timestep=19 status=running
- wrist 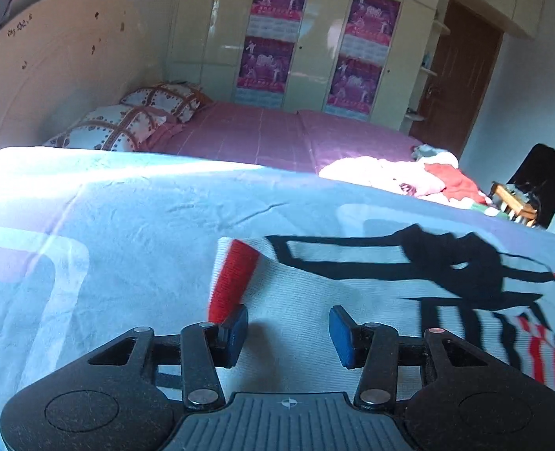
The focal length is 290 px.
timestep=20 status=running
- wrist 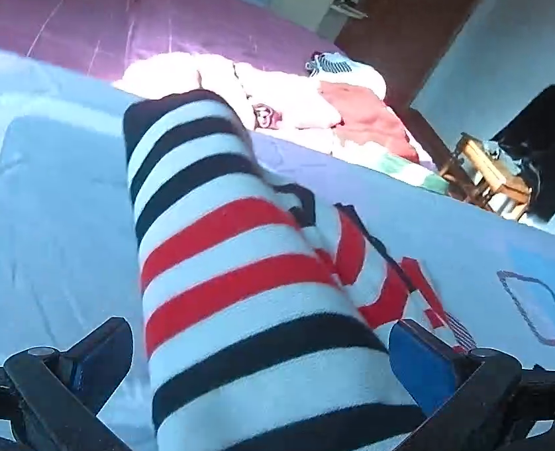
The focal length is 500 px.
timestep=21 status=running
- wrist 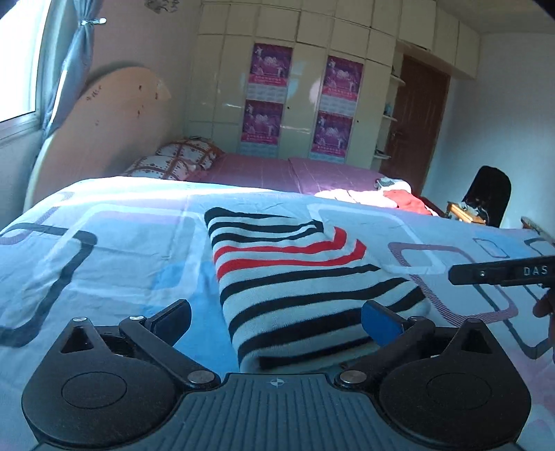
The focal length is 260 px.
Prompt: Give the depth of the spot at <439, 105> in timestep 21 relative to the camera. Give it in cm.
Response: 274 centimetres

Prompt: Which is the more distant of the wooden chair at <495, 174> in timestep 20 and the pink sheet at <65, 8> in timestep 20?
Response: the wooden chair

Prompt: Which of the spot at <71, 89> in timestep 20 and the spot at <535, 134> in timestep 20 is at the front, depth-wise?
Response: the spot at <71, 89> in timestep 20

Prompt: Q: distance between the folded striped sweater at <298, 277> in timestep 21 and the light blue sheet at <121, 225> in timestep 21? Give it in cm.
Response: 32 centimetres

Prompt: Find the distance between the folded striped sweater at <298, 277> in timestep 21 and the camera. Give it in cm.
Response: 29 centimetres

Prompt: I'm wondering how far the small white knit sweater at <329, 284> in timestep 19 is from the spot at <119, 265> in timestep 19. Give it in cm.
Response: 14 centimetres

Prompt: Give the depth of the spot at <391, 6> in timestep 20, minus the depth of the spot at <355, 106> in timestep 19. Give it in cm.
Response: 75 centimetres

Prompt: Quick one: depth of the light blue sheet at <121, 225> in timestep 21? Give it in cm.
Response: 40 centimetres

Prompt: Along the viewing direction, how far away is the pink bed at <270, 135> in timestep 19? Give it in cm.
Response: 136 centimetres

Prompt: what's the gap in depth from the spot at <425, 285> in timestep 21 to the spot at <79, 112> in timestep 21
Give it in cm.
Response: 31 centimetres

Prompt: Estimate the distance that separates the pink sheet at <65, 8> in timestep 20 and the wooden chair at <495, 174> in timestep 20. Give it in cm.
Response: 212 centimetres

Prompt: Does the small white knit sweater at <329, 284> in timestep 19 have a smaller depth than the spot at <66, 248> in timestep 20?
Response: yes

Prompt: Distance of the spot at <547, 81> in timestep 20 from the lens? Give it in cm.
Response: 264 centimetres

